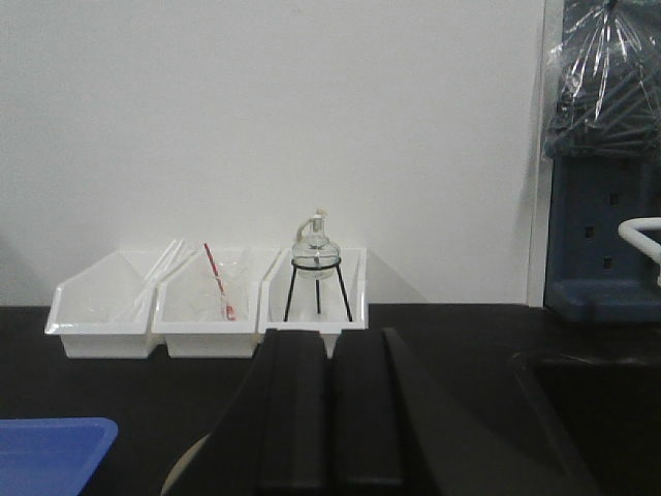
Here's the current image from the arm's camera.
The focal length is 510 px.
Query: Depth comparison between the tray seen at x=46, y=450 and the surface at x=137, y=195: which is farther? Answer in JSON.
Result: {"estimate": "surface at x=137, y=195"}
Query: The surface at x=587, y=455 or the surface at x=368, y=25, which one's closer? Answer in JSON.
Result: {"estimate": "surface at x=587, y=455"}
Query: Give the depth of the surface at x=381, y=72 relative to the camera. Measure in cm. Answer in JSON.
Result: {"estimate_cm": 87.0}
Query: Which is nearer in depth, the surface at x=621, y=69 or the surface at x=331, y=374? Answer in JSON.
Result: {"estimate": "surface at x=331, y=374"}
Query: How far off is the surface at x=378, y=241 from whoever took this picture (cm)? Answer in JSON.
Result: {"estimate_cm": 94.4}
